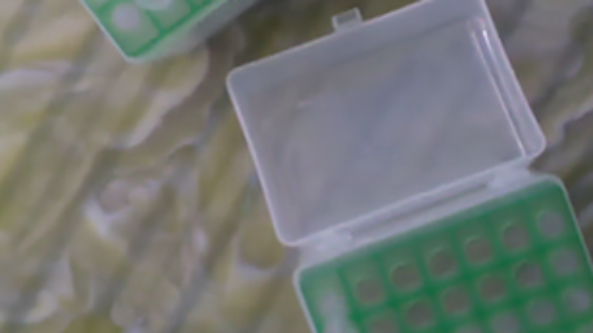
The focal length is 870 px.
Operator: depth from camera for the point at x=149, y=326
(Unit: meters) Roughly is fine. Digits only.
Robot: 0.52
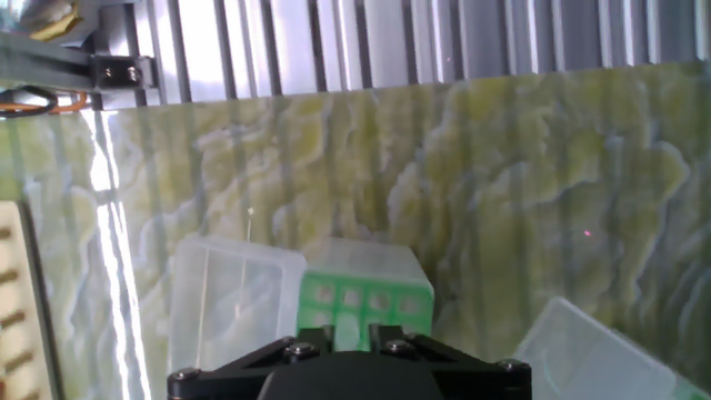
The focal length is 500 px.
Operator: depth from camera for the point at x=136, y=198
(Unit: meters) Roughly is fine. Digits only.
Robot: 0.45
